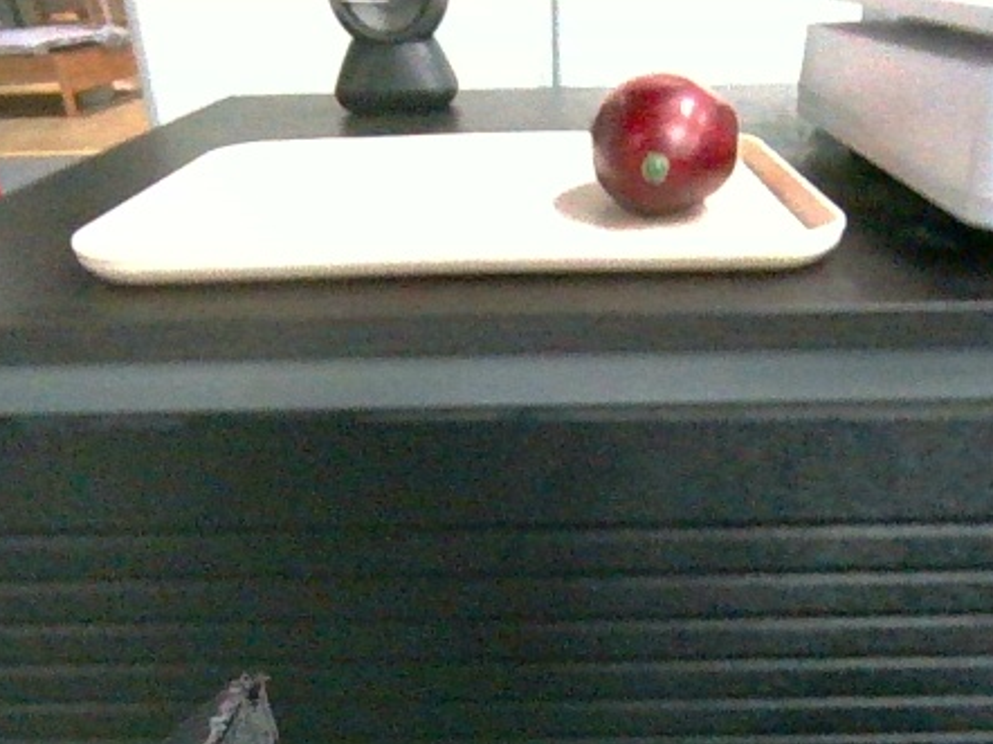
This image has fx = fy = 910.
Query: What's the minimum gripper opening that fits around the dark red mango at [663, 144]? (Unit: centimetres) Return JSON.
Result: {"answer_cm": 6.0}
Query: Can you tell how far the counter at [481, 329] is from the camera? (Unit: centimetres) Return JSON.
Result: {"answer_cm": 31.5}
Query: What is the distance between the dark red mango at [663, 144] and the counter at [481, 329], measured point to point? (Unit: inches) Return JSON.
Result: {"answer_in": 4.7}
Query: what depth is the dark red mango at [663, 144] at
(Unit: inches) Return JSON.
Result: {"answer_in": 14.4}
